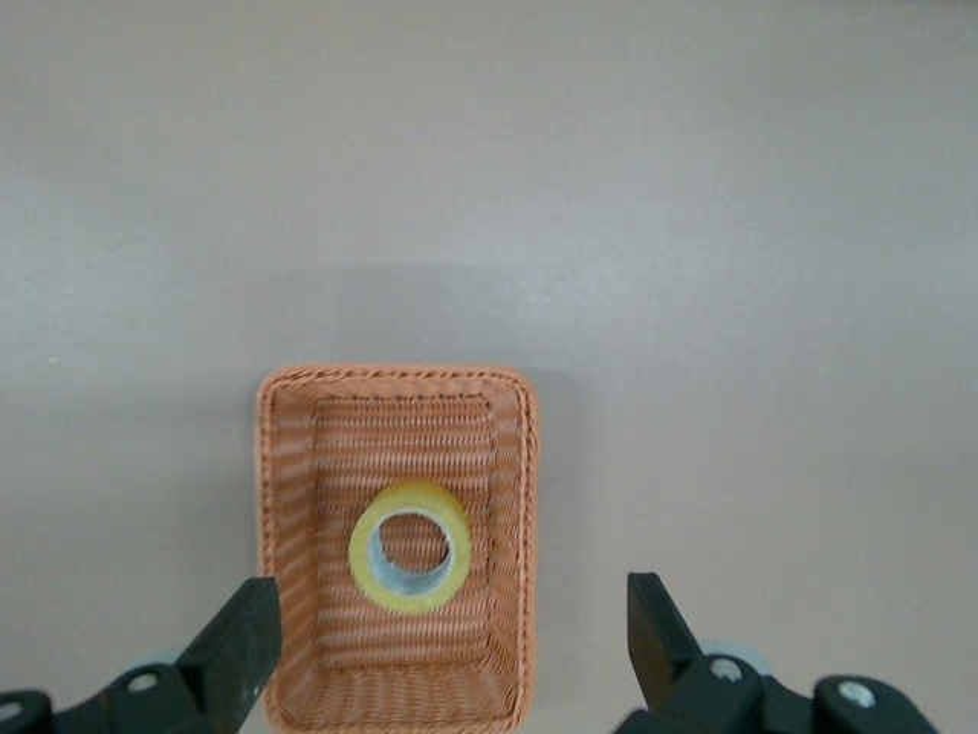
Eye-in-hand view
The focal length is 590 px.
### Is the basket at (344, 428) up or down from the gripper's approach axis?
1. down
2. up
1

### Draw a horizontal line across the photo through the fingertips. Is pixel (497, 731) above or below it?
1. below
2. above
1

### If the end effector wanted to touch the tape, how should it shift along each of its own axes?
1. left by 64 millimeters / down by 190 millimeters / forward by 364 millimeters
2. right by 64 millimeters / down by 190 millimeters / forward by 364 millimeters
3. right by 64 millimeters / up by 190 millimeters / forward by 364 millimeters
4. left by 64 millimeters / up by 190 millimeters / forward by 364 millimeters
1

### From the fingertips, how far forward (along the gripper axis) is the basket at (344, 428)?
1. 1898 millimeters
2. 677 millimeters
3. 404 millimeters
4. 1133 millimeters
3

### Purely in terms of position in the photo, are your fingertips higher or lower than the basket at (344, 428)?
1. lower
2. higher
1

